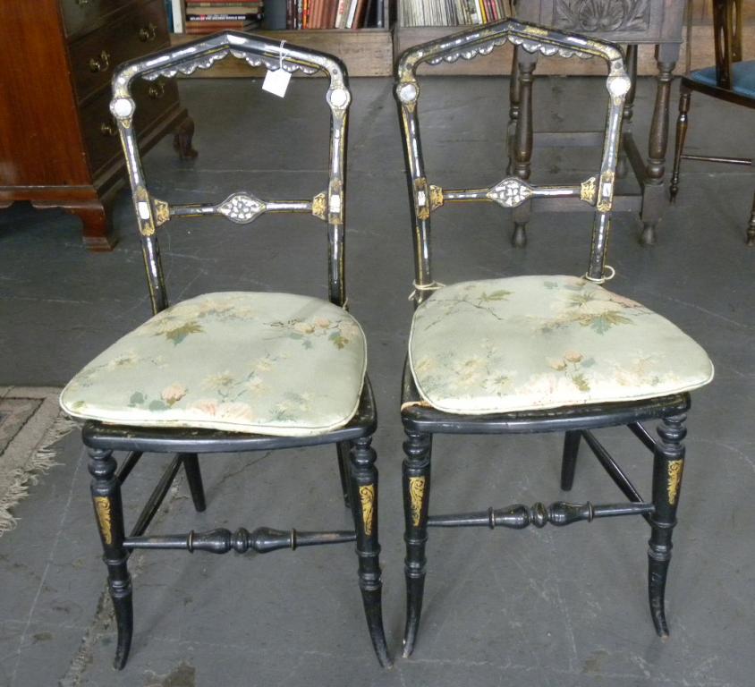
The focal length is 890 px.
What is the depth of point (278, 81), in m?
1.481
